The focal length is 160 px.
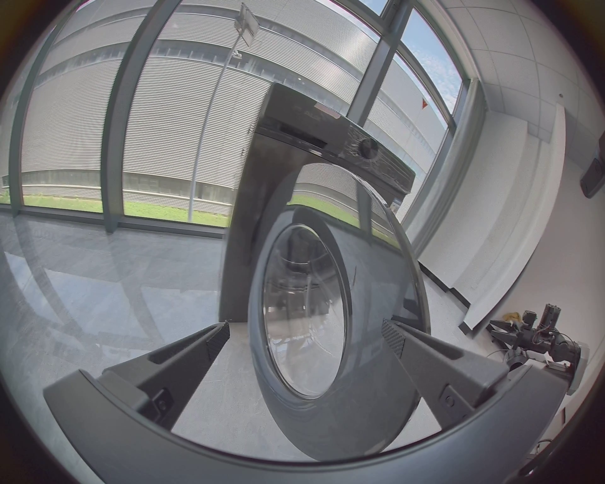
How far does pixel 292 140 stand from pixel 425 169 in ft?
6.923

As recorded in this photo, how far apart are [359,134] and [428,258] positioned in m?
2.572

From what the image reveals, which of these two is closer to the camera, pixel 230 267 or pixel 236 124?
pixel 230 267

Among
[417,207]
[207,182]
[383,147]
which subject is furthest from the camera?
[417,207]

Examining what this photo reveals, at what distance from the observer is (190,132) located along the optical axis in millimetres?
742

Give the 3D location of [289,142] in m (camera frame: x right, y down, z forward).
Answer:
(-0.028, -0.222, 0.334)

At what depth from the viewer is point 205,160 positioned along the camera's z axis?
0.876 m

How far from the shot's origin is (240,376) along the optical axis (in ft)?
1.527

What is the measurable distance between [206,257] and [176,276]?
0.764 ft

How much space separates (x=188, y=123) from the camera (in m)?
0.707

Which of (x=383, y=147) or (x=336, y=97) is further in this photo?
(x=336, y=97)

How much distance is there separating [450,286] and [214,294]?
9.266 ft

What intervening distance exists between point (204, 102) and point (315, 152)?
89.0cm

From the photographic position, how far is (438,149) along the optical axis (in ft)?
4.971

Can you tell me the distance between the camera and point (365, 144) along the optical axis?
379 millimetres

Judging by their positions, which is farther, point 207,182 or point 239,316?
point 207,182

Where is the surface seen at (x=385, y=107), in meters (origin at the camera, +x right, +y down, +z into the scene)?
(0.679, -1.094, 1.005)

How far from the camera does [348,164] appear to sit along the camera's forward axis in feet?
1.343

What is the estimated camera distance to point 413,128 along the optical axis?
1228mm

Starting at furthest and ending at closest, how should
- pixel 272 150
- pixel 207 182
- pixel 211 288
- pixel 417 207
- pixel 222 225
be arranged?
pixel 417 207
pixel 222 225
pixel 207 182
pixel 211 288
pixel 272 150

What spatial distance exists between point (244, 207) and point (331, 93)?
1.086m

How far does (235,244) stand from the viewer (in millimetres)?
432

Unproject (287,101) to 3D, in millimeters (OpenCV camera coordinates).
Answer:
(-30, -294, 277)
